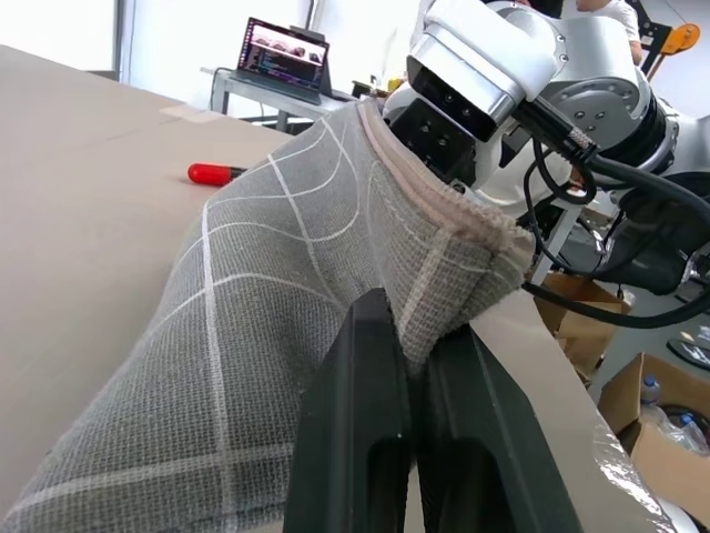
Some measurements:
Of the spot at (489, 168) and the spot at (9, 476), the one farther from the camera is the spot at (489, 168).
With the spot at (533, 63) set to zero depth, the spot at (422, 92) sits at 2.8 centimetres.
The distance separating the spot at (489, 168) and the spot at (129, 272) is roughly 20.1 centimetres.
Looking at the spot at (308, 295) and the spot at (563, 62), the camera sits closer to the spot at (308, 295).
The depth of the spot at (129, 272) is 22.8 centimetres.
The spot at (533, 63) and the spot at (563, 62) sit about 7.9 centimetres from each other.
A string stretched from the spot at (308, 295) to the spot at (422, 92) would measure 11.4 centimetres.
